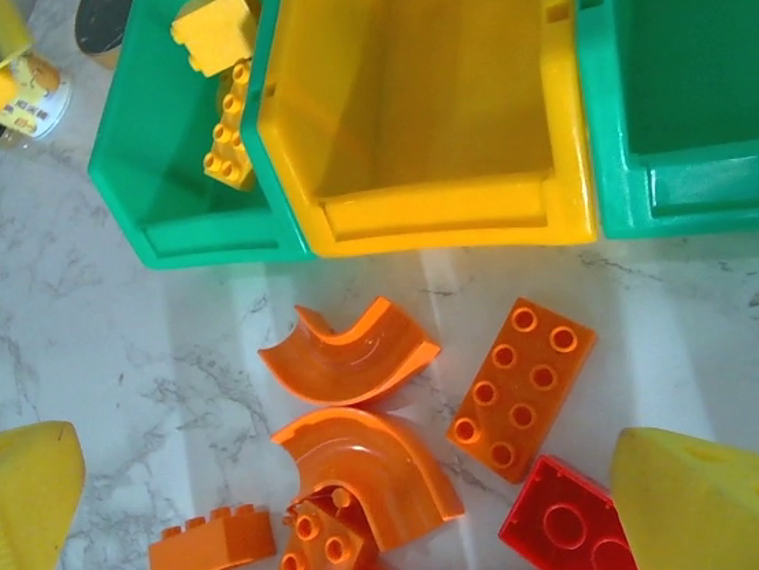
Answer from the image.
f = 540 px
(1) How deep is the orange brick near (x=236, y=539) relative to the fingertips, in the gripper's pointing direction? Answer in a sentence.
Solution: In the pointing direction, the distance still to close between the jaws and the orange brick near (x=236, y=539) is 3.4 inches.
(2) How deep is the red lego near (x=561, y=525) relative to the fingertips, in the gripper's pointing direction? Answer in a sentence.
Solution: In the pointing direction, the distance still to close between the jaws and the red lego near (x=561, y=525) is 2.0 inches.
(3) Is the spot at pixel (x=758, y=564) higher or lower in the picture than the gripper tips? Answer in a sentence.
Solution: In the picture, the spot at pixel (x=758, y=564) appears lower than the gripper tips.
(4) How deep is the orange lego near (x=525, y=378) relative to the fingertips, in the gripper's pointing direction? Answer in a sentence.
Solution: In the pointing direction, the distance still to close between the jaws and the orange lego near (x=525, y=378) is 3.7 inches.
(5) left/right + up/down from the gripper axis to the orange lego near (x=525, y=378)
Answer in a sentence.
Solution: To center the orange lego near (x=525, y=378) on the tool axis, the gripper moves 2.6 inches right and 2.3 inches down.
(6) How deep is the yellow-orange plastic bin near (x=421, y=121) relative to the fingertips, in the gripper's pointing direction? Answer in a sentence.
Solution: In the pointing direction, the distance still to close between the jaws and the yellow-orange plastic bin near (x=421, y=121) is 8.0 inches.
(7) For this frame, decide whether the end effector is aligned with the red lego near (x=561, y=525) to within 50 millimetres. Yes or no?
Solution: No
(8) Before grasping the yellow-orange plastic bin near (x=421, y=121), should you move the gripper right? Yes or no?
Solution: Yes
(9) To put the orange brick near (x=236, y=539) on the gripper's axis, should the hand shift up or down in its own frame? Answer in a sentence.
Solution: To aim directly at the orange brick near (x=236, y=539), the end effector must shift, in its own frame, down.
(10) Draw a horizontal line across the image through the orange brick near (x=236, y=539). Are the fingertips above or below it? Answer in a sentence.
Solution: In the image, the fingertips are above the orange brick near (x=236, y=539).
